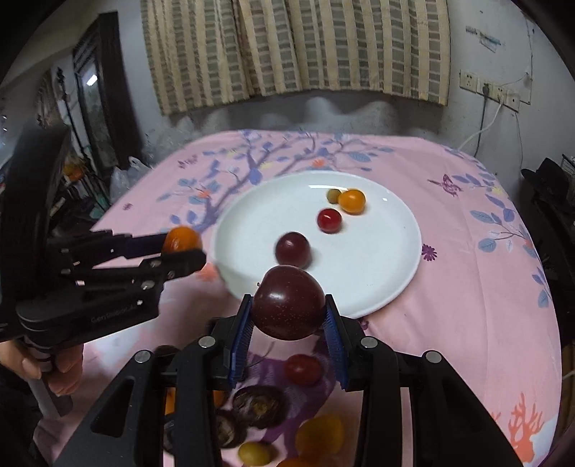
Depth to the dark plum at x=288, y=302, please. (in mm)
101 mm.
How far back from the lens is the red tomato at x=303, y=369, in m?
0.162 m.
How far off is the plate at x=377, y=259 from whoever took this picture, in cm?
24.8 cm.
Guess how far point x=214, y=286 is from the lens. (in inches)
10.0 in.
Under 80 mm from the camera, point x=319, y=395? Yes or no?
No.
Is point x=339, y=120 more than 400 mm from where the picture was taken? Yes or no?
Yes.
